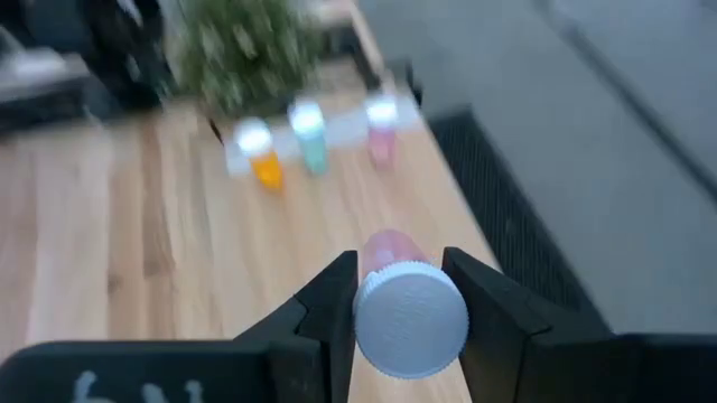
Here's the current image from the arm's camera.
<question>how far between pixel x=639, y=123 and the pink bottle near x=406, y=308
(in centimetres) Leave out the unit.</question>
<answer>203.6</answer>
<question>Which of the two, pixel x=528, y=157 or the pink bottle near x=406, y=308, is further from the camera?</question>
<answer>pixel x=528, y=157</answer>
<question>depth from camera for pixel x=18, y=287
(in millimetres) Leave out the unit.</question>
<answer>441</answer>
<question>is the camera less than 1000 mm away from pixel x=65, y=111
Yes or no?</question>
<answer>yes</answer>
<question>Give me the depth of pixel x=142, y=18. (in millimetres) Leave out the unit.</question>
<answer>552</answer>
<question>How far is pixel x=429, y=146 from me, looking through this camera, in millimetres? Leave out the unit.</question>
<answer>353</answer>
